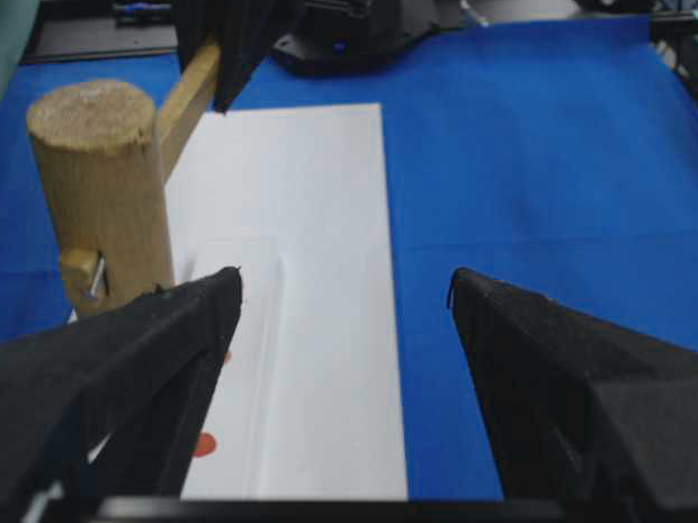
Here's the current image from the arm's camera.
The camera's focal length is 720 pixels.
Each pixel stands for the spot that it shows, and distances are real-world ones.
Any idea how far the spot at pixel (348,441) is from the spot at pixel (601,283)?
21.3 cm.
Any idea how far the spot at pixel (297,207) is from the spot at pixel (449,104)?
20.2 cm.
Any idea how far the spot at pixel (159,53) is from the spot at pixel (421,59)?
28.1 cm.
